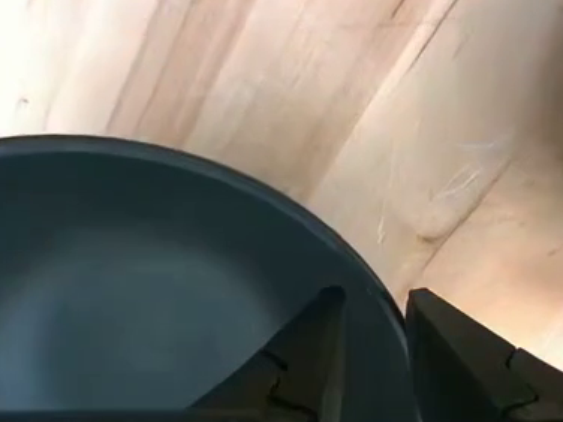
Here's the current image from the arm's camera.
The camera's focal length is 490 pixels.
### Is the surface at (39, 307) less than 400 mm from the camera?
yes

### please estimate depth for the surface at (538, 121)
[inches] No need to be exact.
6 in

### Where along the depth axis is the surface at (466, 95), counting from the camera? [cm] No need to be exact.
15 cm

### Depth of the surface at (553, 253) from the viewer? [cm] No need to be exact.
16 cm

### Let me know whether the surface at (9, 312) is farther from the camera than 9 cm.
yes

